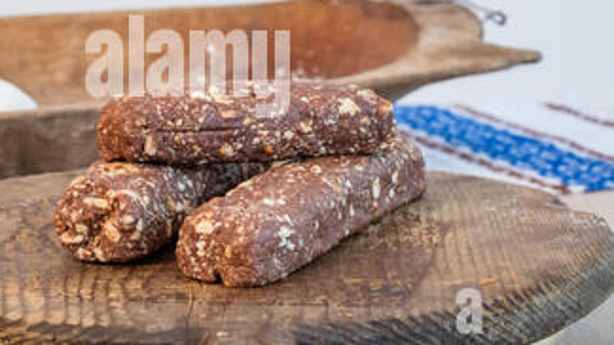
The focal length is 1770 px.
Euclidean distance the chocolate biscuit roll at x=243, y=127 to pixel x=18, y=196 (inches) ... 7.1
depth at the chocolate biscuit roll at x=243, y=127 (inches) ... 45.3
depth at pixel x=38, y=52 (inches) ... 71.3
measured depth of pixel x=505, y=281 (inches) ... 42.1
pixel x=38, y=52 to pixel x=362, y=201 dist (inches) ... 28.4
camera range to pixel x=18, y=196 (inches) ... 48.4
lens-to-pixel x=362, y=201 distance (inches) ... 45.3
